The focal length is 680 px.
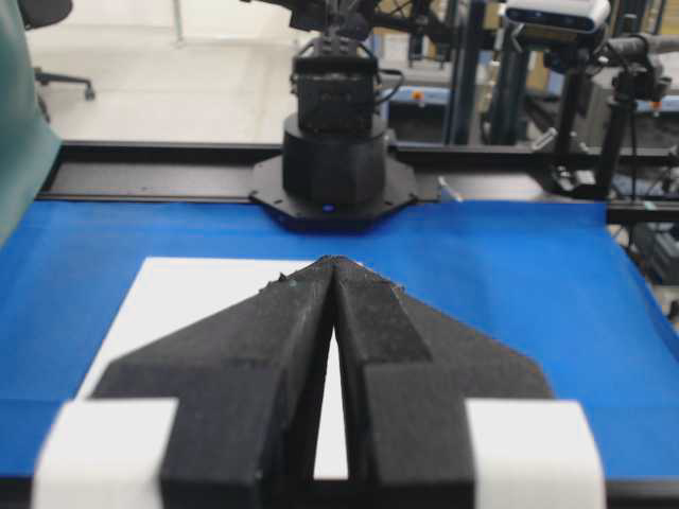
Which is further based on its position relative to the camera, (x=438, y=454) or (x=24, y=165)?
(x=24, y=165)

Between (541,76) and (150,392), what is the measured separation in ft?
11.927

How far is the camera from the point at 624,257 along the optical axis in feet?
2.318

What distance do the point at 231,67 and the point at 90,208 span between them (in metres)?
3.833

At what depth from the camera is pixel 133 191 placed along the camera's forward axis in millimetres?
831

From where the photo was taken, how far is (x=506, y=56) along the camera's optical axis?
1826mm

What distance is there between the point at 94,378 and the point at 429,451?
50.8 centimetres

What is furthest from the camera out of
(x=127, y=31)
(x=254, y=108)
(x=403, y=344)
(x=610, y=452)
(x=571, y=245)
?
(x=127, y=31)

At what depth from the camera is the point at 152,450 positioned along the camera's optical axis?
2.94 inches

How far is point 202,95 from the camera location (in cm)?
392.7

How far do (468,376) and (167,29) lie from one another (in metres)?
5.473

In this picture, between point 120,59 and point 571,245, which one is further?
point 120,59

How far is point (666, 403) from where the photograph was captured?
519 millimetres

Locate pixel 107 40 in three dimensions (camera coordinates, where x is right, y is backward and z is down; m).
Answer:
(-1.644, -5.003, -1.563)

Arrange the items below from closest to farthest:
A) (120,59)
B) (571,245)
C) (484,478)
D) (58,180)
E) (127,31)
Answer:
(484,478) < (571,245) < (58,180) < (120,59) < (127,31)

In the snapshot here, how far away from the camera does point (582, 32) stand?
549 millimetres

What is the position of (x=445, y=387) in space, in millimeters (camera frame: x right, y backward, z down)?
(15, -86, 17)

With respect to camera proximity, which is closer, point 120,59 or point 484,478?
point 484,478

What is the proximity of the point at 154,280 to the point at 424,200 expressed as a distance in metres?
0.336

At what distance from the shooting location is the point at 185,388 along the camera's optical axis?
8.6cm

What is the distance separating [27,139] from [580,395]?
0.675m

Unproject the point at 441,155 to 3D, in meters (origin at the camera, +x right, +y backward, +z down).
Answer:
(0.154, -0.916, -0.130)

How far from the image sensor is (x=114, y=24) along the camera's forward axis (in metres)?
5.150
